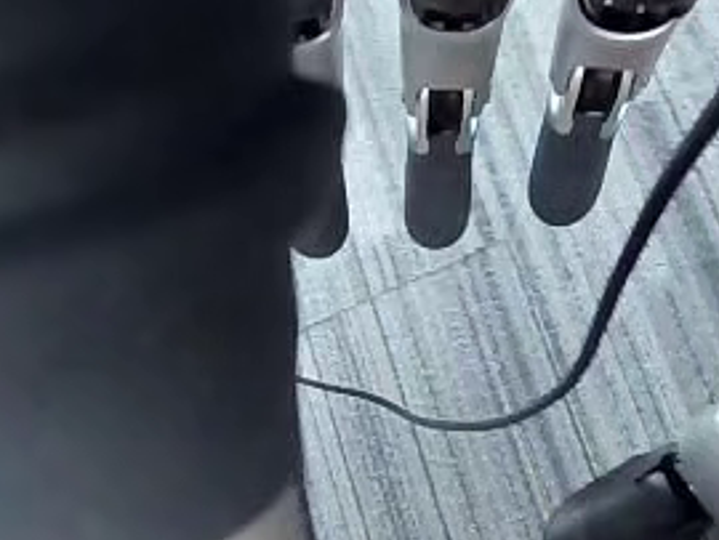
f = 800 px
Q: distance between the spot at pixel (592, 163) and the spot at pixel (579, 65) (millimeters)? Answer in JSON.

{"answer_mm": 38}

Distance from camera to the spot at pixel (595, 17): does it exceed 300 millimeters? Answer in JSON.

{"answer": false}

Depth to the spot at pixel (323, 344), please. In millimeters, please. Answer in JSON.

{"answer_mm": 697}

